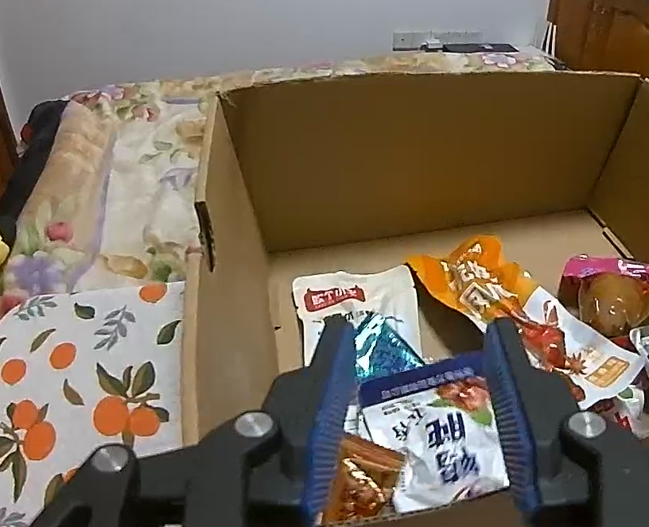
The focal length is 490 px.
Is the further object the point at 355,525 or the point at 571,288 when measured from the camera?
the point at 571,288

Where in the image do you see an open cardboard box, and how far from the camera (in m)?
(427, 156), 0.314 m

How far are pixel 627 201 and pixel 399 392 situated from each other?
239 mm

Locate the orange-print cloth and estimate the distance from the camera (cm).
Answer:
[53,394], 26.7 cm

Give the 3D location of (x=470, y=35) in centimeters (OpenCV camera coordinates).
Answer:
(63.7, -103.4, 197.5)

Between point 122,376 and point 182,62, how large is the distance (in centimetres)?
188.1

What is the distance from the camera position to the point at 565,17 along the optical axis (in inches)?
70.05

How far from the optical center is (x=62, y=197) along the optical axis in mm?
738

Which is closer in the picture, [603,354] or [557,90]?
[603,354]

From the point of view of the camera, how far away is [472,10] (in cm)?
189.0

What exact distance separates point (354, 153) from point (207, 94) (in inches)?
39.43

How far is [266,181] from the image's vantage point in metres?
0.309

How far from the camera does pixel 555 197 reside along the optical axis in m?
0.354

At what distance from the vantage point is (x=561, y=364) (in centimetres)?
23.1

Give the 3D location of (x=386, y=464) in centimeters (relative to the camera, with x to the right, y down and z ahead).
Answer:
(2.3, 8.6, 19.6)

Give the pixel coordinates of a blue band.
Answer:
(443,434)

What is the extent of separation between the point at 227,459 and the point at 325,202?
10.35 inches

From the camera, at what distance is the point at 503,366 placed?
0.313 ft

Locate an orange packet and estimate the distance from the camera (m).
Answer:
(475,287), 0.282 m

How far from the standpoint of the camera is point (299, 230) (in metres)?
0.337

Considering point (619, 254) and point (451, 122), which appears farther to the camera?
point (619, 254)
